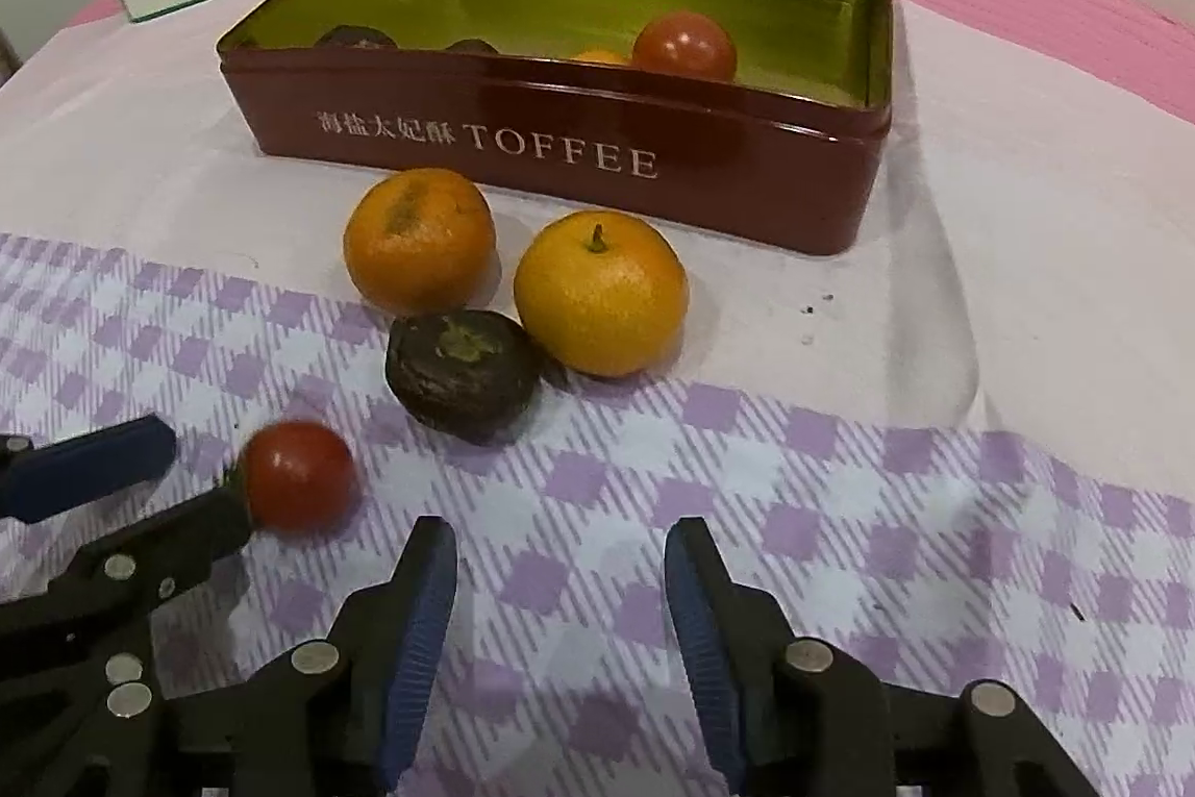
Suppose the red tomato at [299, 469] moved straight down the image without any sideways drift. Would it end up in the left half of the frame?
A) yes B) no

A

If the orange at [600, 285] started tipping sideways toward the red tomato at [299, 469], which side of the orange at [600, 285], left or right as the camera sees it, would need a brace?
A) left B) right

A

